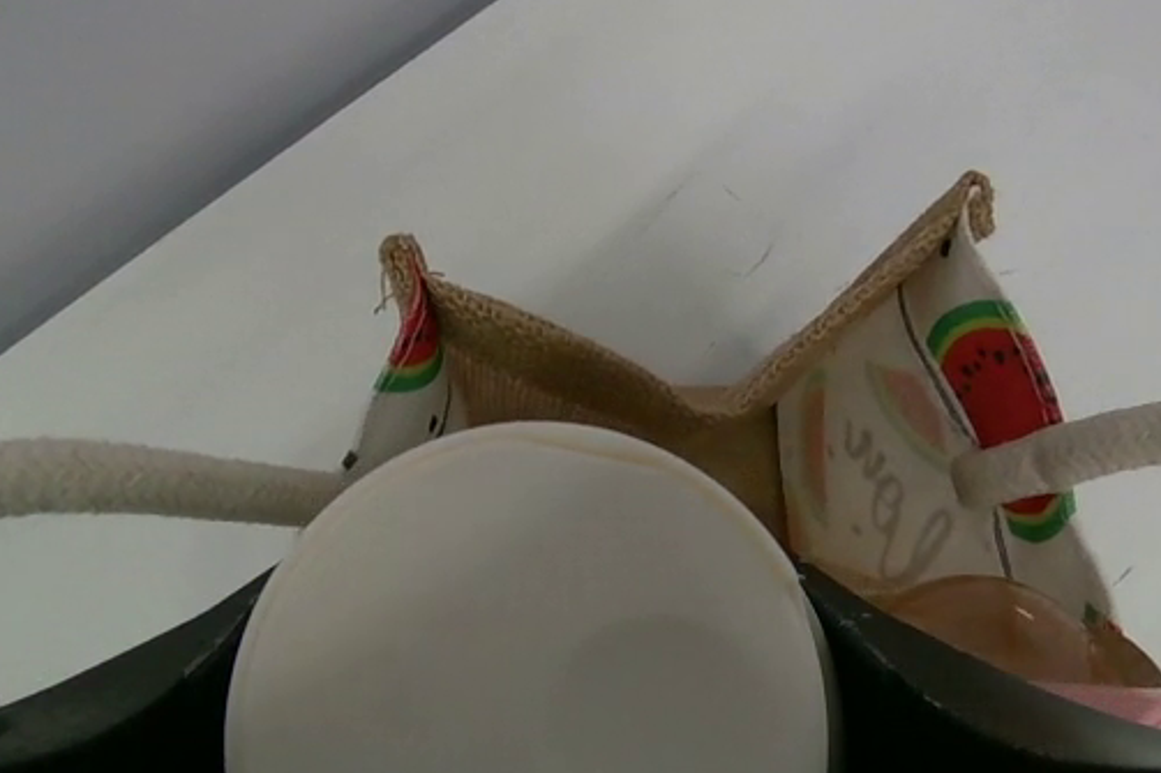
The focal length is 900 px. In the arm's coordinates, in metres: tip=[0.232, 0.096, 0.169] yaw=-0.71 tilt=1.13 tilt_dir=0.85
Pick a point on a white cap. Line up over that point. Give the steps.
White cap: at (529, 730)
Where the gripper would land: (543, 561)
Gap right in the image: about 0.000 m
Gap up in the image: about -0.024 m
Image right, in the arm's axes = (cos(yaw), sin(yaw)) = (cos(-0.71), sin(-0.71)) = (0.758, -0.652)
Image up, in the arm's axes = (-sin(yaw), cos(yaw)) = (0.652, 0.758)
Move = gap right * image right + gap up * image up = 0.000 * (0.758, -0.652) + (-0.024) * (0.652, 0.758) = (-0.016, -0.018) m
Goal = tip + move = (0.232, 0.096) + (-0.016, -0.018) = (0.216, 0.078) m
Length of the move = sqrt((-0.016)^2 + (-0.018)^2) = 0.024 m
Lined up to begin with (within 0.02 m)? 0.024 >= 0.02, so no
